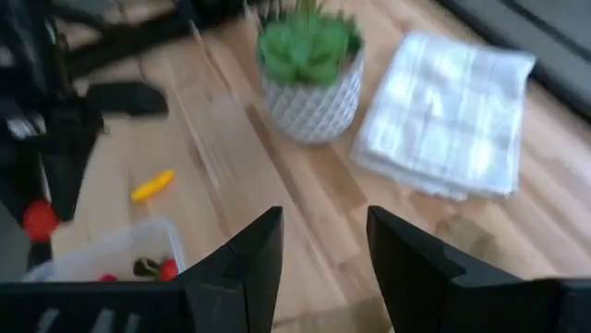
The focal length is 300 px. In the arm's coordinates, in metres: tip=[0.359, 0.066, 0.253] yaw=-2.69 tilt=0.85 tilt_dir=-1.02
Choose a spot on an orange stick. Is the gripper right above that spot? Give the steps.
Orange stick: pixel (151, 185)
Spot straight below the gripper: (337, 290)
Error right in the picture ≈ -0.251 m
Error up in the picture ≈ 0.135 m
Picture right, in the arm's axes = (cos(yaw), sin(yaw)) = (cos(-2.69), sin(-2.69)) = (-0.900, -0.436)
Picture up, in the arm's axes = (-sin(yaw), cos(yaw)) = (0.436, -0.900)
Move = error right × picture right + error up × picture up = -0.251 × (-0.900, -0.436) + 0.135 × (0.436, -0.900) = (0.285, -0.012) m
New position = tip + move = (0.359, 0.066) + (0.285, -0.012) = (0.644, 0.054) m
Length of the move = √(0.285² + (-0.012)²) = 0.285 m
Lined up (within 0.02 m)? 0.285 ≥ 0.02, so no
